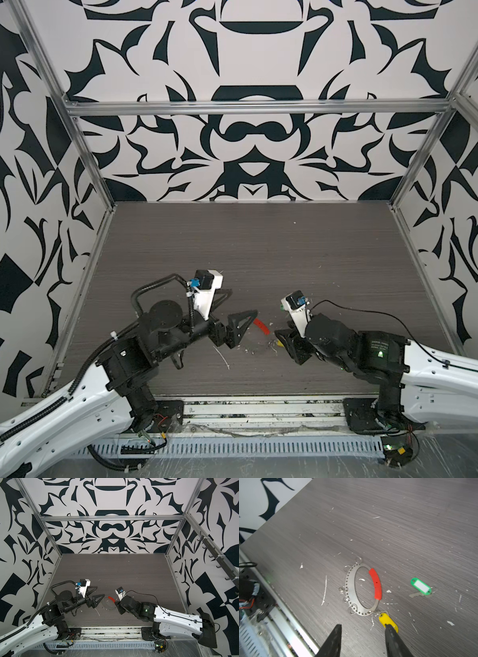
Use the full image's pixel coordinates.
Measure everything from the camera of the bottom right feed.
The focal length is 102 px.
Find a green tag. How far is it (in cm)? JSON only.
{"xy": [420, 586], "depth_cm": 24.4}
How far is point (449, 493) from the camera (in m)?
0.34
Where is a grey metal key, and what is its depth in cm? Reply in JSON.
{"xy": [415, 594], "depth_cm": 24.2}
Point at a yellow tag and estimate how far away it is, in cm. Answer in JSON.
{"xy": [385, 619], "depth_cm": 23.1}
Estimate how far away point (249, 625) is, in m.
0.28
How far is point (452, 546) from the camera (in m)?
0.27
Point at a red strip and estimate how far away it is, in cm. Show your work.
Location: (375, 583)
Edges: (372, 568), (379, 600)
Span in pixels = √((379 − 372)² + (600 − 568)²) = 33 px
True span ≈ 8.2 cm
Distance from the camera = focal length × true span ÷ span in pixels = 102 × 8.2 ÷ 33 = 25.3 cm
